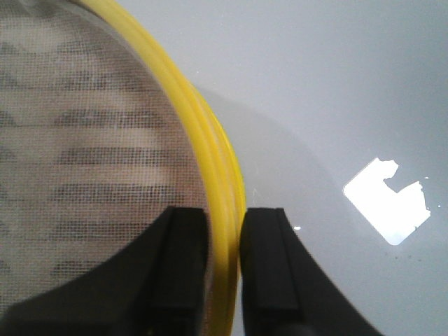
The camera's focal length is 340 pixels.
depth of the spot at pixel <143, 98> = 148 mm
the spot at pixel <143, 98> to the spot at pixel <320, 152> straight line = 134 mm
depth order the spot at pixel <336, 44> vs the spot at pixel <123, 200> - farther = The spot at pixel <336, 44>
